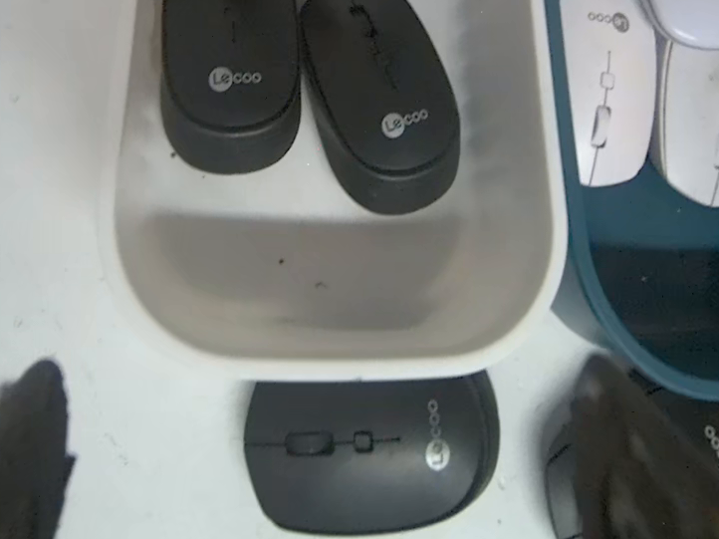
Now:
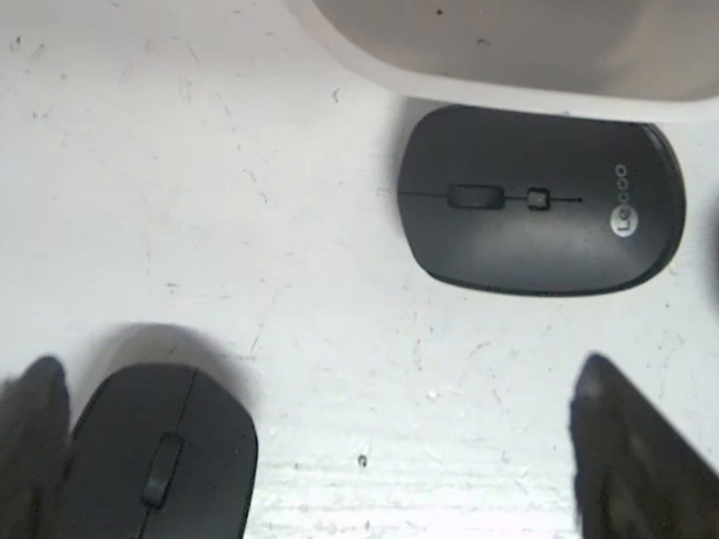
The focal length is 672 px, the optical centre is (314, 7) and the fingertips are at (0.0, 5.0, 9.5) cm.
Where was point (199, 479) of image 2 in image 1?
out of view
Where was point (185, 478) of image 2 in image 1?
out of view
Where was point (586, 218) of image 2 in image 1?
[405, 455]
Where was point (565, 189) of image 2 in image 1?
[385, 429]
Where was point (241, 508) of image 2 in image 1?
out of view
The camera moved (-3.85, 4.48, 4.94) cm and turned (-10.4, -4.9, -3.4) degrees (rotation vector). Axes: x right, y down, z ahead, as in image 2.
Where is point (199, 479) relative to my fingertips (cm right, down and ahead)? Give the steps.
In image 1: out of view, so can't triangulate
Depth ≈ 19.2 cm
Right of the camera ≈ -3.3 cm
Down from the camera ≈ 12.7 cm
Offset = (right, down, depth) - fingertips = (-3.3, 12.7, 19.2) - (0.0, 5.0, 9.5) = (-3.3, 7.7, 9.7) cm
If I closed now, would that point be between the fingertips? no
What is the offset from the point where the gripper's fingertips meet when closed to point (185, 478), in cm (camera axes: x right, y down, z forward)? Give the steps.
In image 1: out of view, so can't triangulate
Depth ≈ 19.1 cm
Right of the camera ≈ -3.7 cm
Down from the camera ≈ 12.6 cm
Offset = (right, down, depth) - fingertips = (-3.7, 12.6, 19.1) - (0.0, 5.0, 9.5) = (-3.7, 7.6, 9.6) cm
If I closed now, would that point be between the fingertips? no
